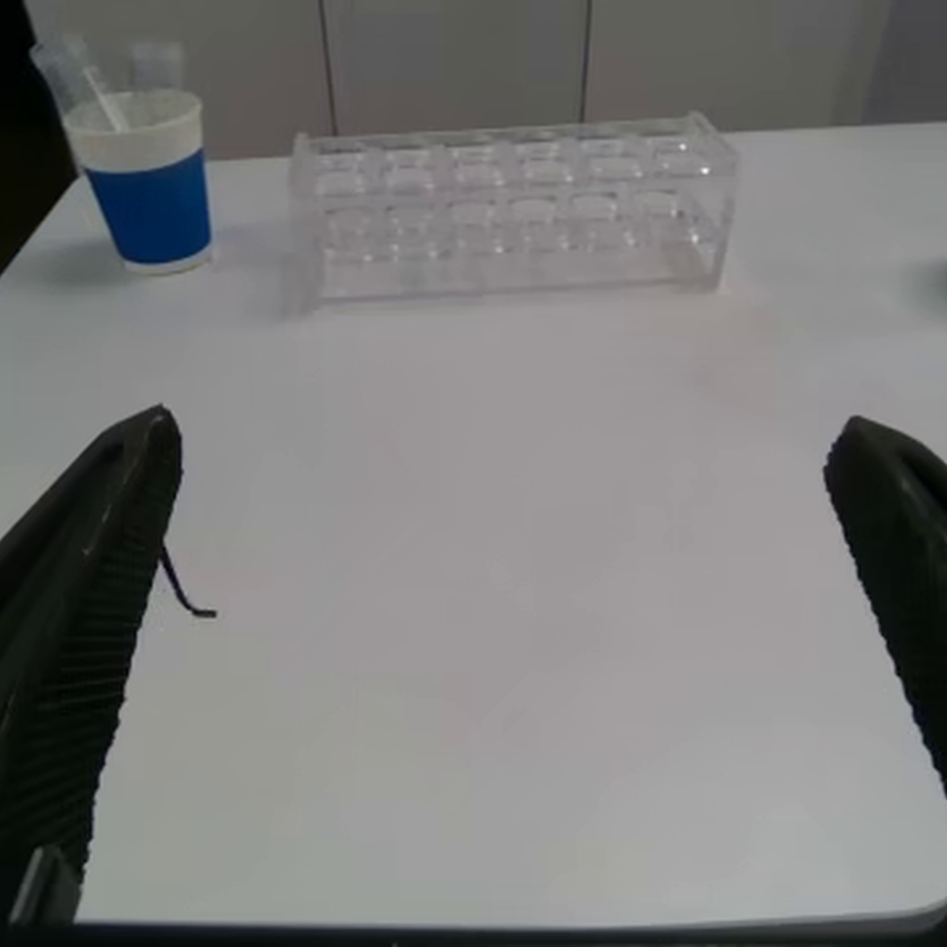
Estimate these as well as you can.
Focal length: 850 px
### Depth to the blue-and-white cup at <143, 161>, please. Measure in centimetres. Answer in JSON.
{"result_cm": 47.4}

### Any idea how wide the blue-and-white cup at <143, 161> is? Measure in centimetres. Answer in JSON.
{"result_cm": 6.3}

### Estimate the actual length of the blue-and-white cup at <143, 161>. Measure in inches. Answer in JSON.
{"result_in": 4.1}

